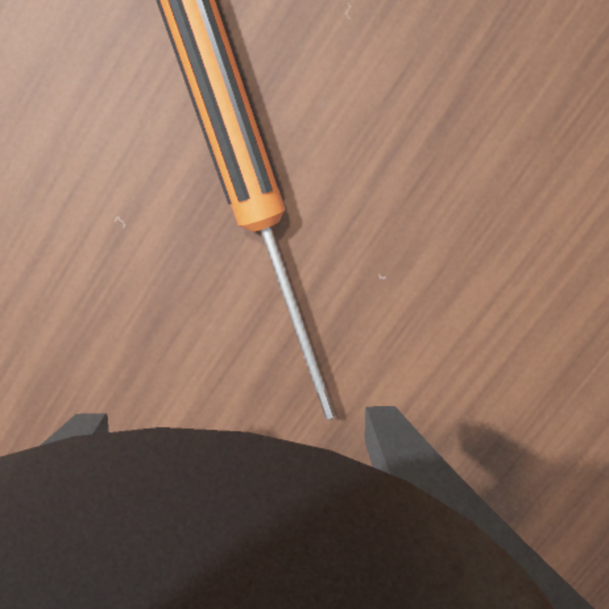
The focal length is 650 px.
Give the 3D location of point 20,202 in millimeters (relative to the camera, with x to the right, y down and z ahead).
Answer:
(-90, -32, 202)

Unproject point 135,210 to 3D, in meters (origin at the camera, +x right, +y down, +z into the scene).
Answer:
(-0.054, -0.030, 0.204)

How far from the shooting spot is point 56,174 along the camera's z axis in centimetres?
20.1

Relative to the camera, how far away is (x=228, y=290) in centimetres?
21.2

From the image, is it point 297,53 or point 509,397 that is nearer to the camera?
point 297,53

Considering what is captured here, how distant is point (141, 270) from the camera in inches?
8.24

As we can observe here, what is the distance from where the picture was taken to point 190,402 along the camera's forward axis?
8.71 inches

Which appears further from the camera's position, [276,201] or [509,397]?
[509,397]

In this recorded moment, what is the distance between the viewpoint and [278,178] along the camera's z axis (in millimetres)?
204

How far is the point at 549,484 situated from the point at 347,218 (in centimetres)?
12.0

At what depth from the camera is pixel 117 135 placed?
7.82 inches

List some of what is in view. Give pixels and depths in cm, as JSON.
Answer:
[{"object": "screwdriver", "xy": [227, 117], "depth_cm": 18.3}]

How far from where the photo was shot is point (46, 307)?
211 millimetres

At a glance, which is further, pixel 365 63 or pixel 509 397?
pixel 509 397

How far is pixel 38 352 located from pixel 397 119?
0.139 meters

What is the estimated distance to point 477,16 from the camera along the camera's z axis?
19.4 cm

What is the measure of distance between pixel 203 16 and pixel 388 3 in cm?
5.6

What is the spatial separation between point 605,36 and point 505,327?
0.095 meters
